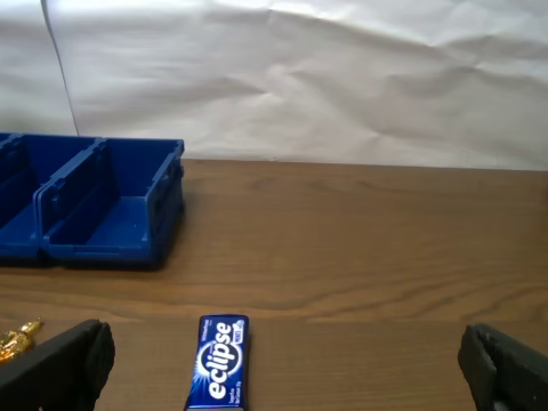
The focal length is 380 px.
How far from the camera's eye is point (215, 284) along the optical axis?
14.32 inches

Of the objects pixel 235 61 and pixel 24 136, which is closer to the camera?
pixel 24 136

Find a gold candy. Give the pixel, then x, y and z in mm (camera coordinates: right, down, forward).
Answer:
(7, 341), at (-197, 101, 283)

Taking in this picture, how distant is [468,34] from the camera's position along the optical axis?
53.0 centimetres

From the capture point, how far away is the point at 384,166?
0.639 meters

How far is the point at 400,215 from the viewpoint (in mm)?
496

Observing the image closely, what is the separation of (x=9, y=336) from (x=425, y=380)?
316 mm

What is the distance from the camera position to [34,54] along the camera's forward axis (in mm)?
528

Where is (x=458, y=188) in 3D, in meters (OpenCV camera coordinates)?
(0.291, -0.026, 0.575)

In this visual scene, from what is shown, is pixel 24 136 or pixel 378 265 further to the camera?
pixel 24 136

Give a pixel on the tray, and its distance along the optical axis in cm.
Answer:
(54, 211), 35.9 cm

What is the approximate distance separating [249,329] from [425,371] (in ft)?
0.473

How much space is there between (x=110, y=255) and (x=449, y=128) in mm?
539

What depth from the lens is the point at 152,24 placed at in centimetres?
50.5

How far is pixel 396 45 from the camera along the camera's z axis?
0.536m

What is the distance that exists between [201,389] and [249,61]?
1.428 ft

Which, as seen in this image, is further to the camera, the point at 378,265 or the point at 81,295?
the point at 378,265

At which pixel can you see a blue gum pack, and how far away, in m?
(217, 362), 0.261 m

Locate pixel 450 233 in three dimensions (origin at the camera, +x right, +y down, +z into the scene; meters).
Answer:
(0.223, 0.035, 0.461)

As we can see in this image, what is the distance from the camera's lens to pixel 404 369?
0.285 metres
